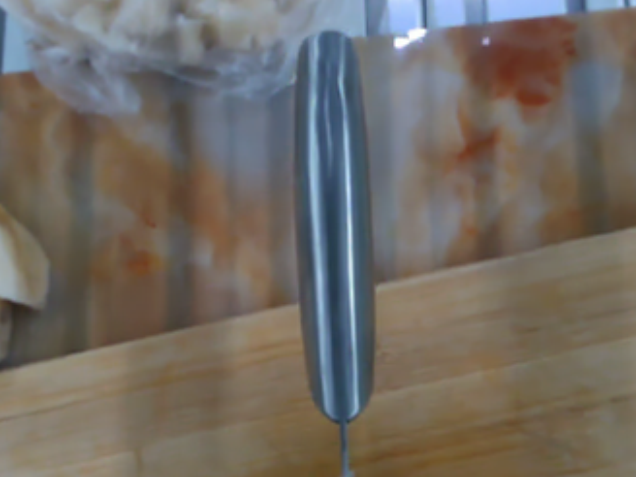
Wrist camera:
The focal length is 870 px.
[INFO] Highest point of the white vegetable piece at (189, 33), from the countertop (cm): 2.8
